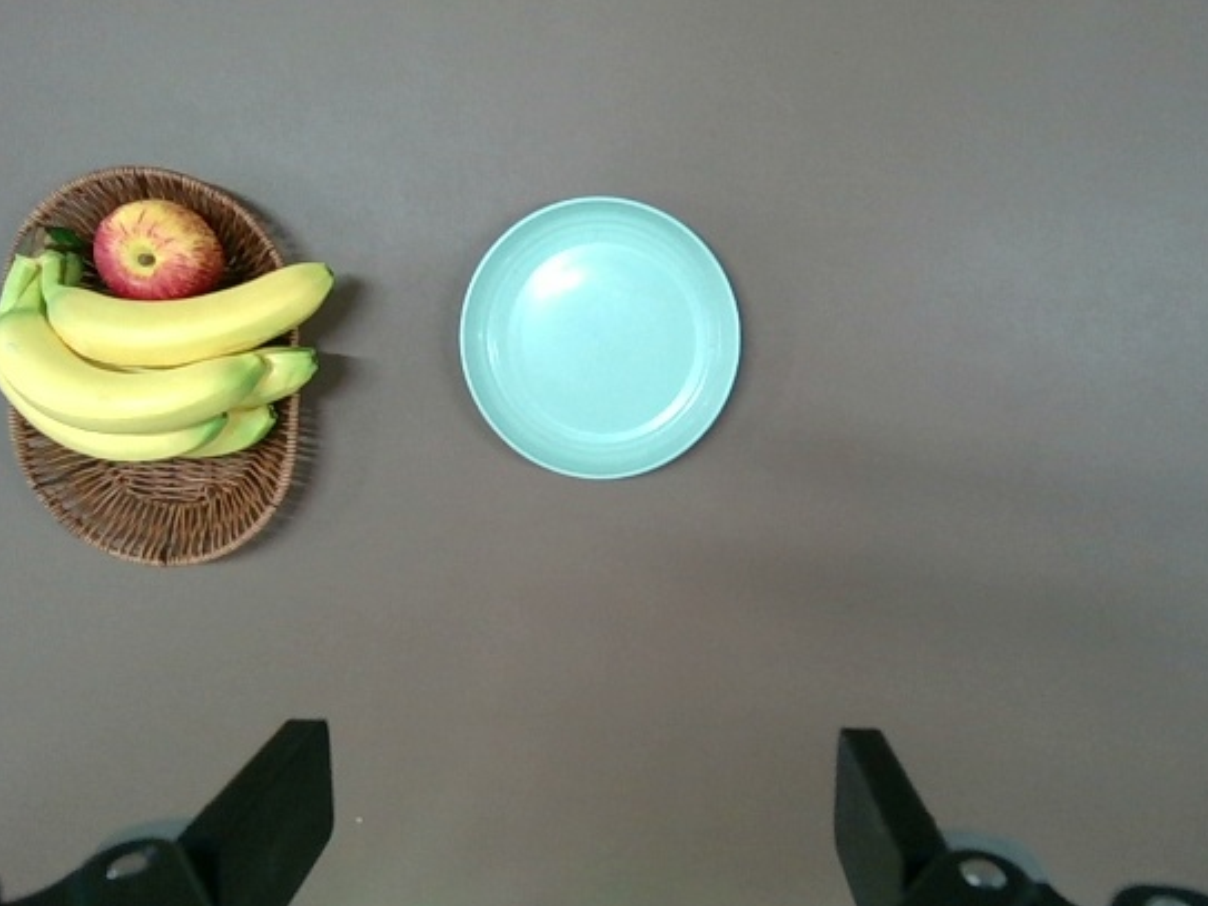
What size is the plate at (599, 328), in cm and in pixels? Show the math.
Actual size ≈ 19.9 cm
Edge pixels: (600, 197), (600, 477)
Size in pixels = 477 - 197 = 280 px
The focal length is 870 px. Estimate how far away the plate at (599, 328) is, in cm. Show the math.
Depth = focal length × actual size / size in pixels = 870 × 19.9 / 280 = 61.8 cm
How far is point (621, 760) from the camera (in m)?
0.697
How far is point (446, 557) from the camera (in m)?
0.666
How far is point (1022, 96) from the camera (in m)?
0.614
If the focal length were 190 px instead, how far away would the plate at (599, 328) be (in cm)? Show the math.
Depth = focal length × actual size / size in pixels = 190 × 19.9 / 280 = 13.5 cm
